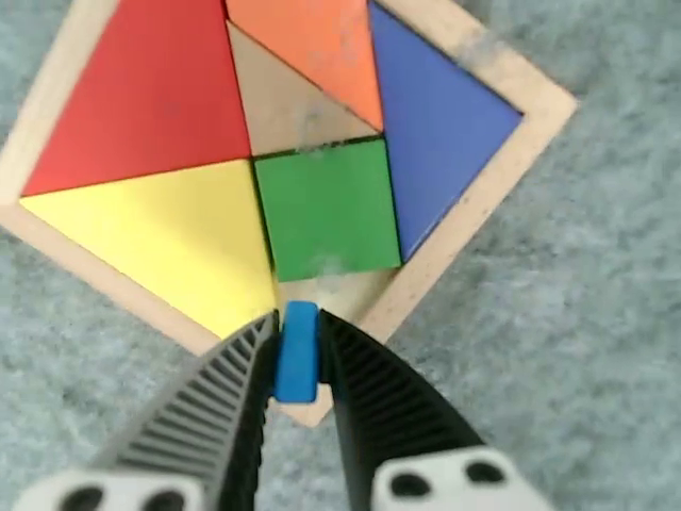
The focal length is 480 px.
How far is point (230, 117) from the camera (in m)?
0.127
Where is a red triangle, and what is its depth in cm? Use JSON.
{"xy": [139, 96], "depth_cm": 12.9}
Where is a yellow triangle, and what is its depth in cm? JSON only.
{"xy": [171, 240], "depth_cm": 13.9}
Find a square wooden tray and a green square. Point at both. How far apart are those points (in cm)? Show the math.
Square wooden tray: at (495, 181), depth ≈ 13.0 cm
Green square: at (331, 208), depth ≈ 13.3 cm
Gap in the image plane ≈ 4.5 cm
Depth gap = 13.3 - 13.0 = 0.3 cm
Straight-line distance = √(gap in the image plane² + depth gap²) = √(4.5² + 0.3²) = 4.5 cm
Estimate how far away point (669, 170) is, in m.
0.134
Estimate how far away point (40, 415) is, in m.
0.170
